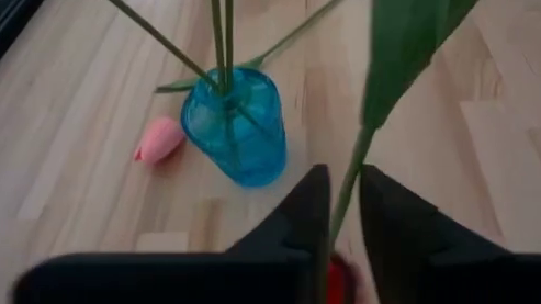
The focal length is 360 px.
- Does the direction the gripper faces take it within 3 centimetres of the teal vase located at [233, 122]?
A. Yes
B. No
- B
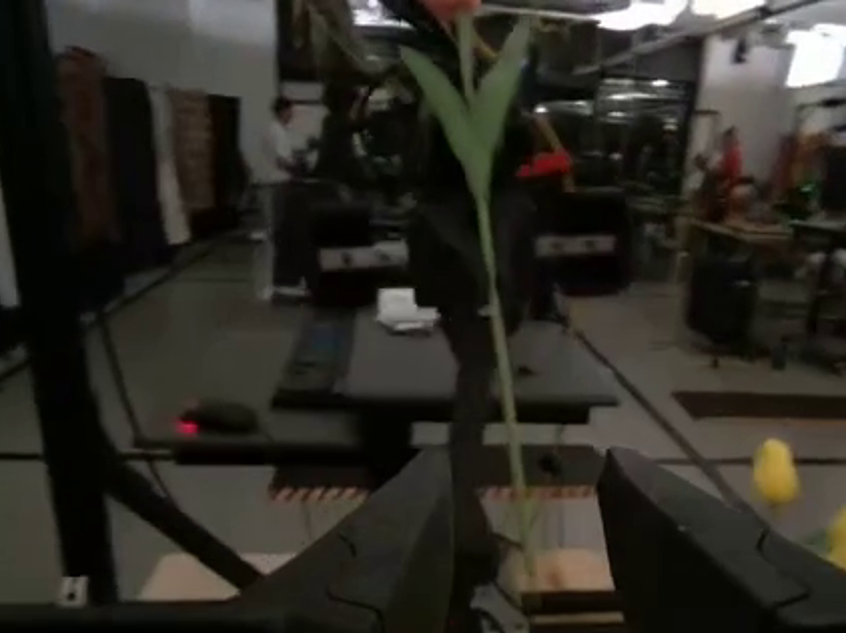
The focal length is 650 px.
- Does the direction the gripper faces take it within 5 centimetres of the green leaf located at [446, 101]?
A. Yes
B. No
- B
